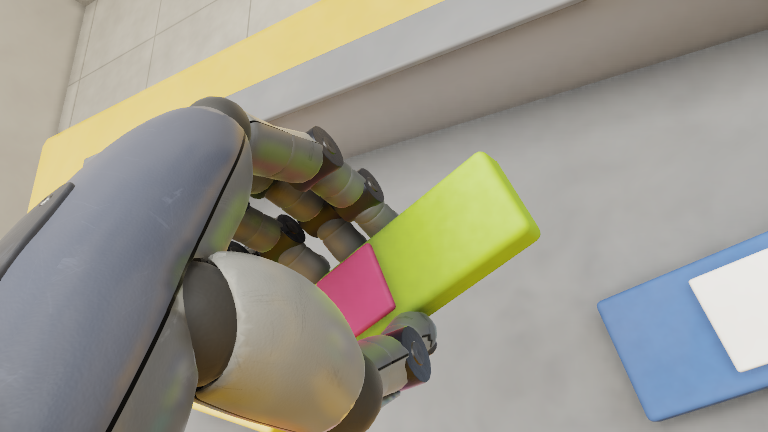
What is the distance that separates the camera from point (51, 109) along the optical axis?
2512 mm

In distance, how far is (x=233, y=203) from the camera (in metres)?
0.116

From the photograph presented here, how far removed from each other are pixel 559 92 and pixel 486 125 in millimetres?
50

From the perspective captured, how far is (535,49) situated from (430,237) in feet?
0.549

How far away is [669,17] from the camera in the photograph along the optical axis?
28.1 centimetres

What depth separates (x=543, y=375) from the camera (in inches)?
11.91

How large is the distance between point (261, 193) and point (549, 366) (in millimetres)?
190

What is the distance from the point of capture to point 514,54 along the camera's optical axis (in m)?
0.310

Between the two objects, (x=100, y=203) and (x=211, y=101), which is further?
(x=211, y=101)

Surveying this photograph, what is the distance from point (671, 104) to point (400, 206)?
17.5cm

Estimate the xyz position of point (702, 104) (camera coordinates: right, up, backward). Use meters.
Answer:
(0.167, 0.059, -0.297)

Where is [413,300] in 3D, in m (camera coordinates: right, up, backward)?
(0.010, -0.027, -0.184)

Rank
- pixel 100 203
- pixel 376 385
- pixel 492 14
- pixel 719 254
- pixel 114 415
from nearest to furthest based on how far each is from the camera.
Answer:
pixel 114 415 < pixel 100 203 < pixel 376 385 < pixel 719 254 < pixel 492 14

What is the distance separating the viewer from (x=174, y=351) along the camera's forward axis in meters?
0.085

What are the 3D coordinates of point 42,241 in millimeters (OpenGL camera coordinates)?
(-53, -4, -88)

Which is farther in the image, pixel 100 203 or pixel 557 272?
pixel 557 272

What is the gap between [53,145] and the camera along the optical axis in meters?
0.768

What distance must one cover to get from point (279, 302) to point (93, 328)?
32mm

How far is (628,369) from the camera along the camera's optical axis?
26.6 centimetres

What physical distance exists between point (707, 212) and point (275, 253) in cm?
21.4

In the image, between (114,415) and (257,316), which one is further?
(257,316)

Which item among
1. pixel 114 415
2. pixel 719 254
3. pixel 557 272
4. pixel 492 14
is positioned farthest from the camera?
pixel 557 272

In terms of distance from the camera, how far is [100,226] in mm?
90
